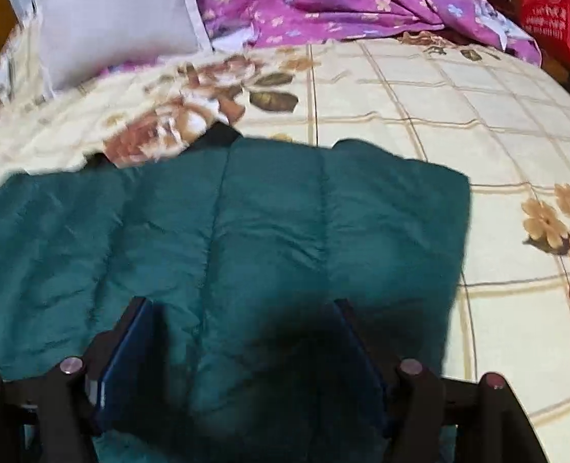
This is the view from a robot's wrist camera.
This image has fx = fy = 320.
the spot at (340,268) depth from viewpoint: 5.7 inches.
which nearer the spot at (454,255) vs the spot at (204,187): The spot at (454,255).
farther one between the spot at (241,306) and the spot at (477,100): The spot at (477,100).
